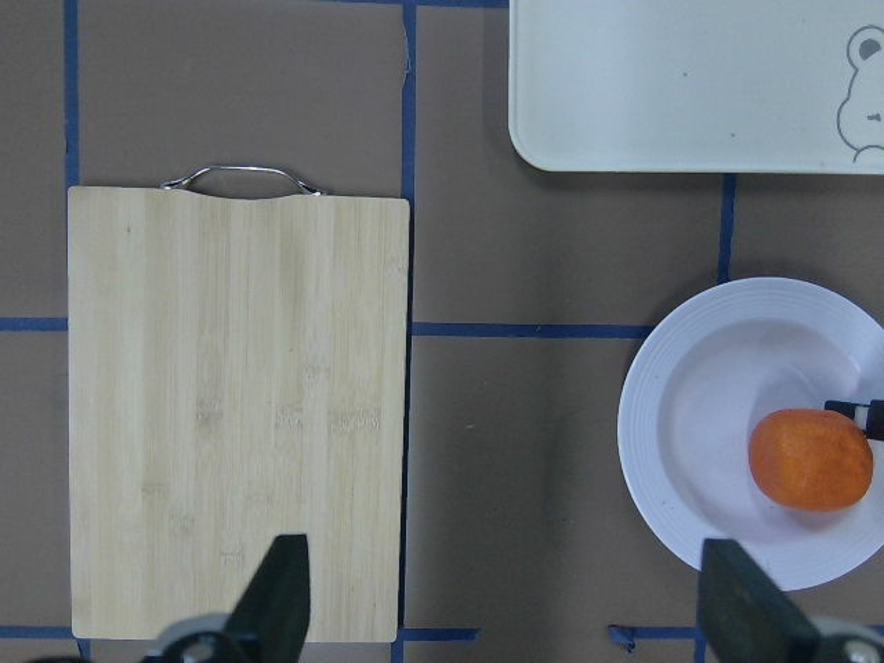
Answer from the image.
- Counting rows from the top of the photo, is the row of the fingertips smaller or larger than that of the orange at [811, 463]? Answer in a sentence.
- The row number is larger for the fingertips.
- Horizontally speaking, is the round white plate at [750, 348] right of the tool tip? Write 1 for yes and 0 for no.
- 1
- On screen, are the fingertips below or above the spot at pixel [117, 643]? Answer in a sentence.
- In the photo, the fingertips are above the spot at pixel [117, 643].
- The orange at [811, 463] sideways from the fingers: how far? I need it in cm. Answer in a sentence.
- Measured left/right from the fingertips, the orange at [811, 463] sits 23.9 cm to the right.
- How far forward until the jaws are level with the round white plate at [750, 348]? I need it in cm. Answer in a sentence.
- Looking down the gripper's axis, the fingertips are behind the round white plate at [750, 348] by 32.2 cm.
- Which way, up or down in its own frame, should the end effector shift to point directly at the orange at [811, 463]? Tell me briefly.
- Move the gripper down.
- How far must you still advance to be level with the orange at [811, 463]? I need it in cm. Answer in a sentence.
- The along-axis distance from the fingertips to the orange at [811, 463] works out to 28.0 cm.
